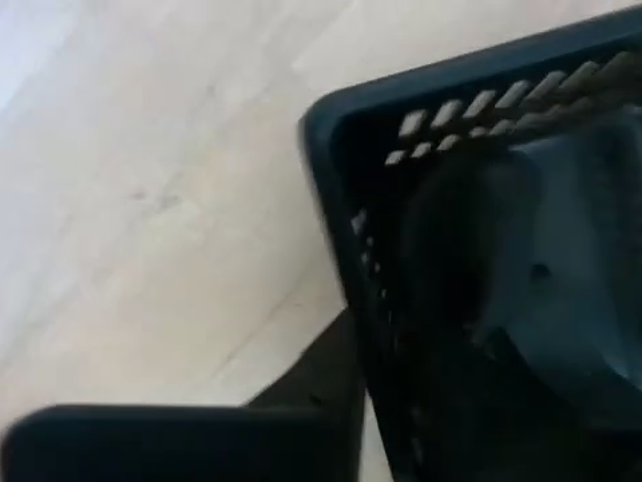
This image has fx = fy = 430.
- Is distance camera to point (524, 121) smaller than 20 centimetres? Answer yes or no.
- Yes.
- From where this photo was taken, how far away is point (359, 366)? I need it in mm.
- Its depth is about 74 millimetres.
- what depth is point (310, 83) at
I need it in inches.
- 4.7 inches.
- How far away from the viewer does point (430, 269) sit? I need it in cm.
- 12.5 centimetres.
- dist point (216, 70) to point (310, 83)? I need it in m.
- Around 0.026 metres, point to point.
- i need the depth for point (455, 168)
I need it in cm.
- Looks like 12.1 centimetres.
